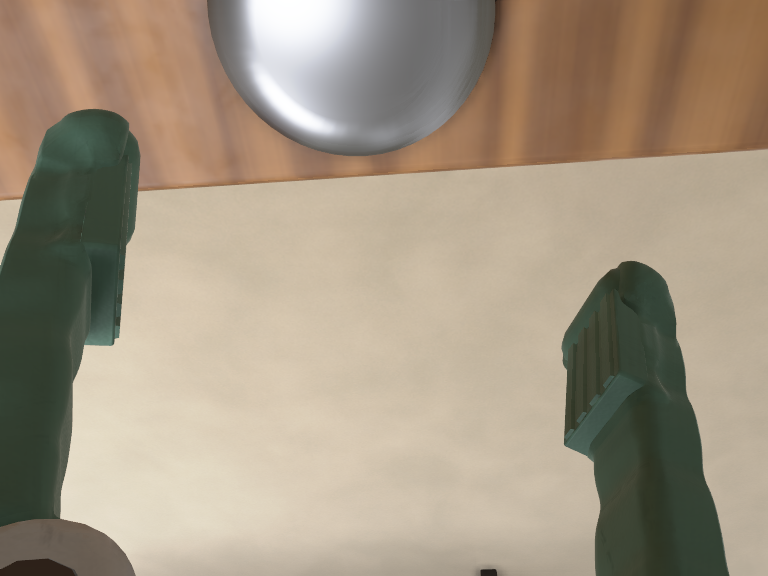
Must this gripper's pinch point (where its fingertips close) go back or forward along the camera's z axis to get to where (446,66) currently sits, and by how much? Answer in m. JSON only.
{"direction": "forward", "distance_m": 0.196}

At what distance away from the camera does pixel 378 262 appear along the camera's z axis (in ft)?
4.529

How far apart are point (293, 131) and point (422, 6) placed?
0.337 feet

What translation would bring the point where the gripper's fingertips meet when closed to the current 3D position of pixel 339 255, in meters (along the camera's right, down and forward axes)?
(-0.099, -0.064, 1.235)

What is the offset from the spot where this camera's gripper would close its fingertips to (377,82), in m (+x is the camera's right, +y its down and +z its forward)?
(-0.001, -0.105, 0.201)

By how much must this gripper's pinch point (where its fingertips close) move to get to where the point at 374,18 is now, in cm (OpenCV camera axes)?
(-0.3, -13.1, 18.0)

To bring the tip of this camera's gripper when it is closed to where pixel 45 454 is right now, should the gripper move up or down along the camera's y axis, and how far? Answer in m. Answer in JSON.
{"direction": "down", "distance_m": 0.028}

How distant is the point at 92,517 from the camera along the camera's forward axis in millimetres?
2053

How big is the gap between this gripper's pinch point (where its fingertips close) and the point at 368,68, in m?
0.225

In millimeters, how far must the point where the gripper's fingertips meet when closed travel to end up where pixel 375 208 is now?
1169

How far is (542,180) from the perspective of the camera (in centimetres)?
124.6

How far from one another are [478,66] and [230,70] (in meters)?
0.140

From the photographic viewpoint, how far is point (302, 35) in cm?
32.1

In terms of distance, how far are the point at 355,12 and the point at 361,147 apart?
0.256 ft

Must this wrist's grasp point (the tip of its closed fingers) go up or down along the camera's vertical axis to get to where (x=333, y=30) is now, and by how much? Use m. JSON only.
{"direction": "up", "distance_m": 0.127}

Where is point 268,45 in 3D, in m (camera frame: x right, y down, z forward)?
(-0.062, -0.131, 0.325)

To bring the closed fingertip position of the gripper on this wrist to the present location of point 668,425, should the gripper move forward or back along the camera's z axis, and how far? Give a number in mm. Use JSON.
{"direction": "back", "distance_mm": 35}

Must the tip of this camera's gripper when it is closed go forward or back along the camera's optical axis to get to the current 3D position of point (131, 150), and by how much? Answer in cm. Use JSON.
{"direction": "back", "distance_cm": 2.2}

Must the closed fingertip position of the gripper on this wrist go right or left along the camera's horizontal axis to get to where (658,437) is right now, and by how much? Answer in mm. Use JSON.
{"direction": "right", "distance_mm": 47}

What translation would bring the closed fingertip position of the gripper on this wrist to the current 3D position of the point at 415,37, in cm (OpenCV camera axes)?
(1.9, -12.4, 18.6)
